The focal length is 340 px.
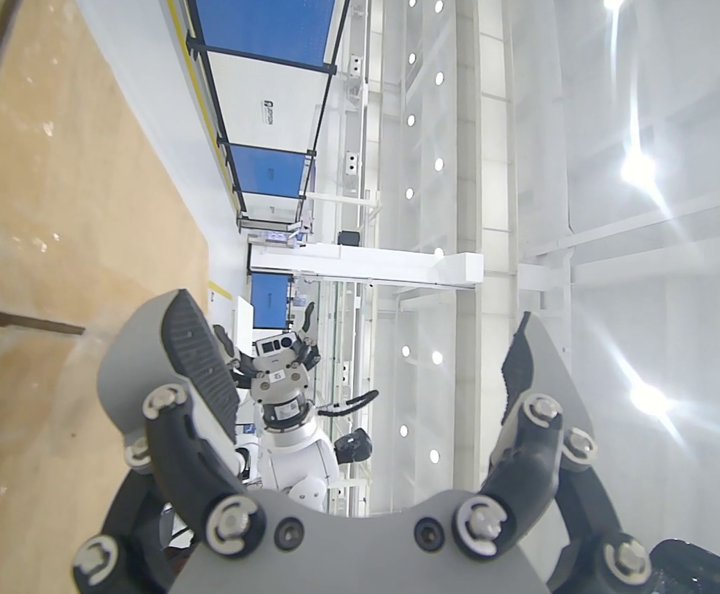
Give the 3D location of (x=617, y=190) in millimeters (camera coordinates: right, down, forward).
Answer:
(3243, -1348, 4049)

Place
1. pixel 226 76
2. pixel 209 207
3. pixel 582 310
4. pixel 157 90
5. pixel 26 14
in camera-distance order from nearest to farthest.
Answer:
1. pixel 26 14
2. pixel 157 90
3. pixel 226 76
4. pixel 209 207
5. pixel 582 310

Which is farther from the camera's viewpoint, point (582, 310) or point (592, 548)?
point (582, 310)

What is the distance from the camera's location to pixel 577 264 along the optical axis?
4571mm

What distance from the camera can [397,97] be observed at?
24.323ft

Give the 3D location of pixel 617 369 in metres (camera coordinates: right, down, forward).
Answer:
(3.222, 0.910, 4.010)

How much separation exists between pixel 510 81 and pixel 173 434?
23.219 ft

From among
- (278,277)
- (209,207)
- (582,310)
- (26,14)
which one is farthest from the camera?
(278,277)

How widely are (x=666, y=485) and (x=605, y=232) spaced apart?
305.1cm

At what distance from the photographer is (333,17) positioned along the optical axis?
2.258 meters

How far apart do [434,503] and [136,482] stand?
69mm

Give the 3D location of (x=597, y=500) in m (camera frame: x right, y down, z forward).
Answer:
(0.053, 0.045, 0.070)

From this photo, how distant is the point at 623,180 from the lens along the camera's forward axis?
3977 mm

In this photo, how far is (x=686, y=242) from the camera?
3317 millimetres

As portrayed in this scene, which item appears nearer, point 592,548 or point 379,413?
point 592,548

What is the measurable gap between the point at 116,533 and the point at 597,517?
10.2cm

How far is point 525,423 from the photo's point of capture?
0.266 ft

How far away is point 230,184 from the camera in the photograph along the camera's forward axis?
4.691m

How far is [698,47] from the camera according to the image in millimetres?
3062

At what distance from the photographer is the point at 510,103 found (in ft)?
18.164

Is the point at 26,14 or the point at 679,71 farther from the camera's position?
the point at 679,71

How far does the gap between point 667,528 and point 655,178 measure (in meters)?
3.988

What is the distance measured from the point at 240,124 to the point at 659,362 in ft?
17.411
